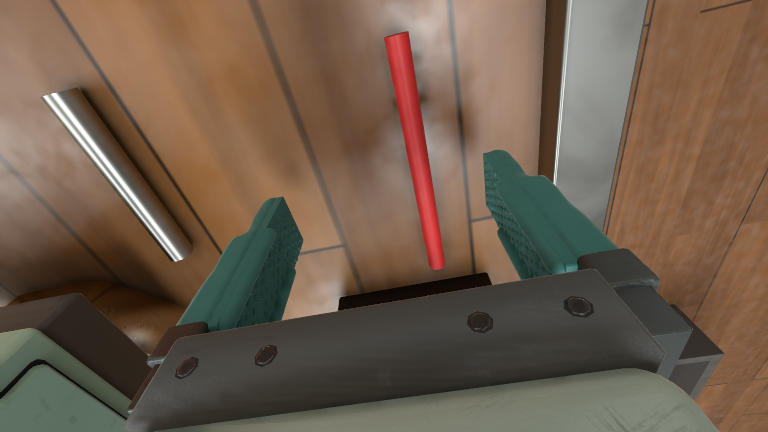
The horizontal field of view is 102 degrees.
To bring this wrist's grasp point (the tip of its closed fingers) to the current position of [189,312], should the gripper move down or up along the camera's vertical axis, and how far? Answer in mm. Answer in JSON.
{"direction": "down", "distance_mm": 37}

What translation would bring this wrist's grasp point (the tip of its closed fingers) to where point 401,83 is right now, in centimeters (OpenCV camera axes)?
(0.8, -5.8, 0.3)

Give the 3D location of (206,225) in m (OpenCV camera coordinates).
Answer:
(-0.122, 0.007, 0.215)

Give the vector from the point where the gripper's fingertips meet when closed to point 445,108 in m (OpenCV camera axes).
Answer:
(0.033, -0.052, 0.021)

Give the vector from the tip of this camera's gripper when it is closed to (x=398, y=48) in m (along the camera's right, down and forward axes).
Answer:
(0.006, -0.071, -0.006)

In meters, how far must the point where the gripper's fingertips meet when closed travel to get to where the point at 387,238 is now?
0.07

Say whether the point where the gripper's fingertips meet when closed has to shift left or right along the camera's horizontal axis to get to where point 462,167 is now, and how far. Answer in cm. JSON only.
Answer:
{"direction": "right", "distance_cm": 4.8}

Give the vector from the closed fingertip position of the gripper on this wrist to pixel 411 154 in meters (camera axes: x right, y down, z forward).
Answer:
(0.015, -0.027, 0.025)

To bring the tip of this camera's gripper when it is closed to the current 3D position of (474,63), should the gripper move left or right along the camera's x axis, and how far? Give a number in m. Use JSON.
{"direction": "right", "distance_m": 0.046}

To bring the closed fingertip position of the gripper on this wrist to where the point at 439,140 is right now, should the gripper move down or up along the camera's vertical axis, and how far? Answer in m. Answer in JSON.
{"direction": "up", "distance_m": 0.037}

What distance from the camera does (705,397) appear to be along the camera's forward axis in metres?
1.99

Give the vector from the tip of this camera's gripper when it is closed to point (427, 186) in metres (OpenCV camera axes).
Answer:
(0.025, -0.010, 0.035)

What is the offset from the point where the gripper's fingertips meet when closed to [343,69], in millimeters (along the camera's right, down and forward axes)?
(-22, -69, 10)

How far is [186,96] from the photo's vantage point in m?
0.17

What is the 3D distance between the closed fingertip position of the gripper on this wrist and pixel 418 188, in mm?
43

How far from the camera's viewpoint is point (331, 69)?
0.16 metres

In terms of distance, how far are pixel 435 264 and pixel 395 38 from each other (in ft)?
0.47

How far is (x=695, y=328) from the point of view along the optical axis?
4.539ft
